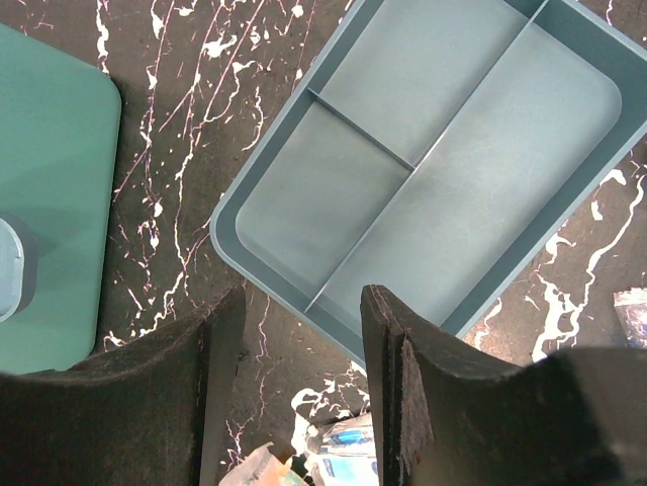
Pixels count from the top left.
How far does the camera sit from point (345, 162)?
9.5 inches, roughly.
I wonder if point (351, 457) is further away from the camera than point (60, 113). Yes or no?
yes
Guess how far point (498, 218) is from the lens.
9.2 inches from the camera.
More than 20 inches between the camera and point (573, 26)? Yes or no?
no
